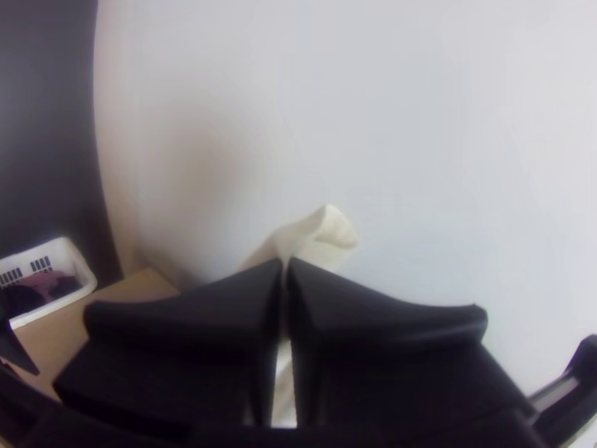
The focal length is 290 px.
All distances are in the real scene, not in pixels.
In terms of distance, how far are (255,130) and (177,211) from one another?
0.391 meters

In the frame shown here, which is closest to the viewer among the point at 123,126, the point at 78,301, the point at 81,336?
the point at 81,336

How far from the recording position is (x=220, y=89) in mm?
497

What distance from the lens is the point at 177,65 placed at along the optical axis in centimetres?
55.5

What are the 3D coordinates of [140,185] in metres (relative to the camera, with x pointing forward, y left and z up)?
(0.866, 0.542, 0.121)

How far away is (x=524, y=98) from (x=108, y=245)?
1.842 m

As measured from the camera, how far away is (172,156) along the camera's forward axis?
2.220 ft

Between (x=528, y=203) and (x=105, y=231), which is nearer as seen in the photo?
(x=528, y=203)

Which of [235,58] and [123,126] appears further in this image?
[123,126]

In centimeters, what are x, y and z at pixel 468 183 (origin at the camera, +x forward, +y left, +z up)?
(30.5, -21.0, 4.4)

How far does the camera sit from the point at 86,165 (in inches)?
46.24

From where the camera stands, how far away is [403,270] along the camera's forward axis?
0.399 m

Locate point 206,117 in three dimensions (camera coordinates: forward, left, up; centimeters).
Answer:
(54.6, 19.5, 22.1)

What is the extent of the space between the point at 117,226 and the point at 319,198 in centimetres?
125.2

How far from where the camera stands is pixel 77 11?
774 mm

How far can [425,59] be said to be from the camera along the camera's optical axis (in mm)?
278

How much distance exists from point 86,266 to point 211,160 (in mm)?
455

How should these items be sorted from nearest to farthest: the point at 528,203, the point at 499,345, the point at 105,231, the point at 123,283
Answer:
the point at 528,203
the point at 499,345
the point at 123,283
the point at 105,231

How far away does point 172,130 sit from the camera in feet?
2.102

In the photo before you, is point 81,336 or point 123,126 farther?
point 123,126

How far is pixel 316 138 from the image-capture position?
1.349 ft

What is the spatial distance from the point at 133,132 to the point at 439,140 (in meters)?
0.906

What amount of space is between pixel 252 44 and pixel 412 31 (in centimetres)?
27.6
